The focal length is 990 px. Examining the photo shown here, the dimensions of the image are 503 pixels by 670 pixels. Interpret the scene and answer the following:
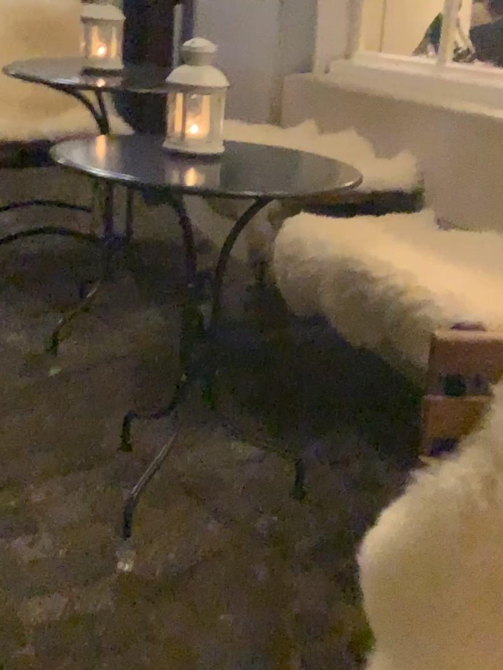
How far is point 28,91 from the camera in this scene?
341cm

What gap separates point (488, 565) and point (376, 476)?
4.60ft

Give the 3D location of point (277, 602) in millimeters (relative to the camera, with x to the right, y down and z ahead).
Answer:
(50, 518, 1886)

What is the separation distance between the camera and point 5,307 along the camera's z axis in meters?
3.14

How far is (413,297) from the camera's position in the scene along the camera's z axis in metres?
1.96

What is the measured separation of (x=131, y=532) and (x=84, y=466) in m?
0.29

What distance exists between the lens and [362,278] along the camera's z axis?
2127mm

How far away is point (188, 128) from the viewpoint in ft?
6.35

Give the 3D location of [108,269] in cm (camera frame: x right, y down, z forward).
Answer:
(-50, -23, 348)

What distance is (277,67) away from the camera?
11.3 ft

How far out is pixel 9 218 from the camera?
3.94 m

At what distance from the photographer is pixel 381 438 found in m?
2.44

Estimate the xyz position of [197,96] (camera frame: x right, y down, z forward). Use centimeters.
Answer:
(-10, -45, 194)

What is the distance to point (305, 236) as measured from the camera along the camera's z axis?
92.8 inches

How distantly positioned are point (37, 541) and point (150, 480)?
315 mm

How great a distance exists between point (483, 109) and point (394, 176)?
0.33 meters
